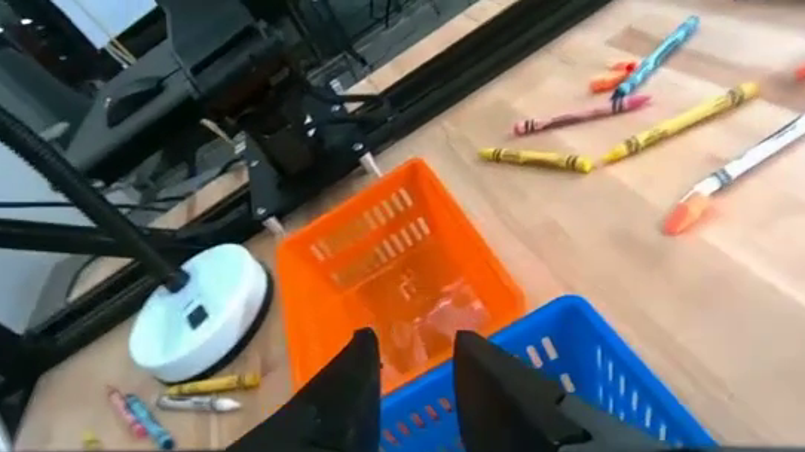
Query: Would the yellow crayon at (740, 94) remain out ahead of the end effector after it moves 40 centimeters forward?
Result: no
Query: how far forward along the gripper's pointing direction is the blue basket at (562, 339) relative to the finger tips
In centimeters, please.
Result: 7.8
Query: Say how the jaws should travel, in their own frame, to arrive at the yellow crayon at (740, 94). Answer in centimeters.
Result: 20.2 right / 5.2 up / 20.3 forward
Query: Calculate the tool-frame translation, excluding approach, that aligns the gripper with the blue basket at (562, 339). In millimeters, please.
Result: 64 right / 41 down
